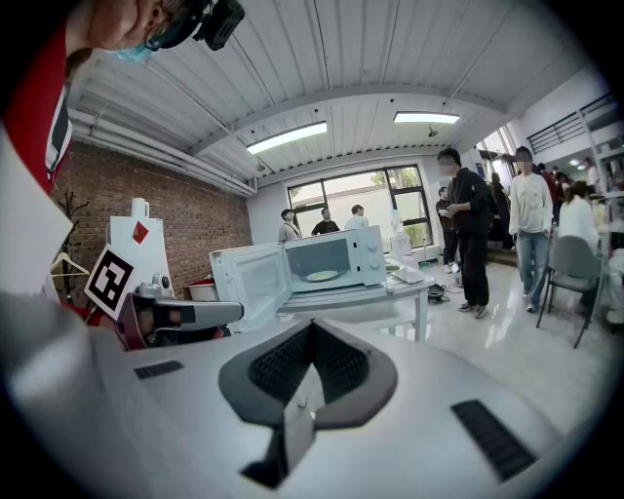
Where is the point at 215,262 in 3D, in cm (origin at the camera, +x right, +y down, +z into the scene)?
(-21.6, 4.0, 29.3)

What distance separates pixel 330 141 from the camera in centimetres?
232.1

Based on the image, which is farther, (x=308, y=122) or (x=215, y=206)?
(x=215, y=206)

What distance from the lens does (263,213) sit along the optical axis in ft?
10.648

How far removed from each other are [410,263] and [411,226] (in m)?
1.245

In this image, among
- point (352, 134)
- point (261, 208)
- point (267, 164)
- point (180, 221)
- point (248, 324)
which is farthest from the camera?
point (261, 208)

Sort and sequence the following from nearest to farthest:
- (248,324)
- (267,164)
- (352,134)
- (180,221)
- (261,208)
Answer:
(248,324) → (180,221) → (352,134) → (267,164) → (261,208)

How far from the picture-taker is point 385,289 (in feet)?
1.614

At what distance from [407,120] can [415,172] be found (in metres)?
1.884

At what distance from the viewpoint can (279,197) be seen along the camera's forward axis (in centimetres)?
319.3

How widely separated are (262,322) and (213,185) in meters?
2.781

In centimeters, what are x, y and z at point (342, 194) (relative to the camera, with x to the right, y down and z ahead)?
(68.7, -114.5, 320.8)

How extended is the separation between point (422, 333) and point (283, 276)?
2.011ft

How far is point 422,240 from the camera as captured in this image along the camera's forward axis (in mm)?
2908

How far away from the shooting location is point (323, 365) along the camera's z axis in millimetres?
85

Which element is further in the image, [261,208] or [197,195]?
[261,208]

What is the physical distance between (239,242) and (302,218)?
1475 mm

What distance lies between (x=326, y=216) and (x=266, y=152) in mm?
1596

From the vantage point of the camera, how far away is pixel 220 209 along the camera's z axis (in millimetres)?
2401

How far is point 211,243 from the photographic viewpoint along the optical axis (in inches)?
82.37

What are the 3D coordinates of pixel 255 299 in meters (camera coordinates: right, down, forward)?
(-0.163, 0.159, 0.393)

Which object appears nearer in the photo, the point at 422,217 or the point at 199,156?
the point at 199,156

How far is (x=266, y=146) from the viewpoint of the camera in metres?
1.708
